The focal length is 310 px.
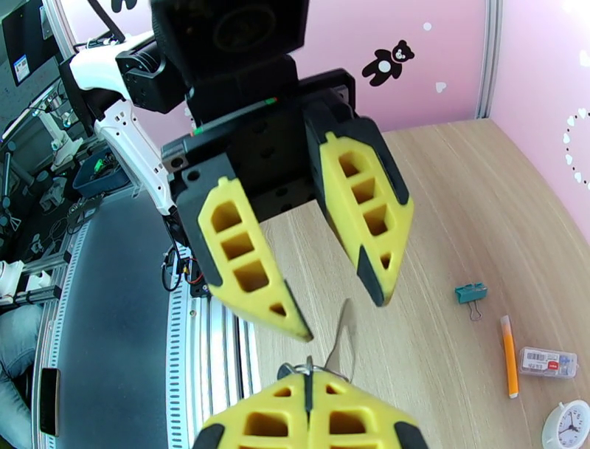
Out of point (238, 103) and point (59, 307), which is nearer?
point (238, 103)

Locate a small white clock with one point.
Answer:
(566,425)

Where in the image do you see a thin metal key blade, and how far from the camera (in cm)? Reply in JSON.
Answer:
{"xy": [340, 336], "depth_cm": 44.0}

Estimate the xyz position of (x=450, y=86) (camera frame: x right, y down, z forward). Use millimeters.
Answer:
(410, -412, 727)

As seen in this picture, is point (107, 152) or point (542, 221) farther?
point (107, 152)

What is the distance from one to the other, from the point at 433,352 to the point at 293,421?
40.6 cm

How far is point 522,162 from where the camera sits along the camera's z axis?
0.61m

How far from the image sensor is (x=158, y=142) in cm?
71.7

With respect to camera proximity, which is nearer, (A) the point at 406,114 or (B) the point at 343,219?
(B) the point at 343,219

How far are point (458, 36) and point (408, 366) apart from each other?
78.6 cm

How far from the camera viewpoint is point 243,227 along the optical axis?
0.11 metres

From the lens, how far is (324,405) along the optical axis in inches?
2.76

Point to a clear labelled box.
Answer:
(547, 361)

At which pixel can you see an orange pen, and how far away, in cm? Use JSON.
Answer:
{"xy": [509, 354], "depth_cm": 35.7}

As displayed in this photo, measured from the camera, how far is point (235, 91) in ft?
0.46

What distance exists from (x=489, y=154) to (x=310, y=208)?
0.46 meters

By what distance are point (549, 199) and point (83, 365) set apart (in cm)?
106.4

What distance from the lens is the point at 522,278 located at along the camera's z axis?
0.44m

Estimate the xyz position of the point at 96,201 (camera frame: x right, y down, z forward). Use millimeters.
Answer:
(-624, -94, 765)

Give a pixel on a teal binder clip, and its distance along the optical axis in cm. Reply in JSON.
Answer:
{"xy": [470, 292], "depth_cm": 43.2}

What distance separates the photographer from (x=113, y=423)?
37.9cm

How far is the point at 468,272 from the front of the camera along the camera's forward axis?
0.47m
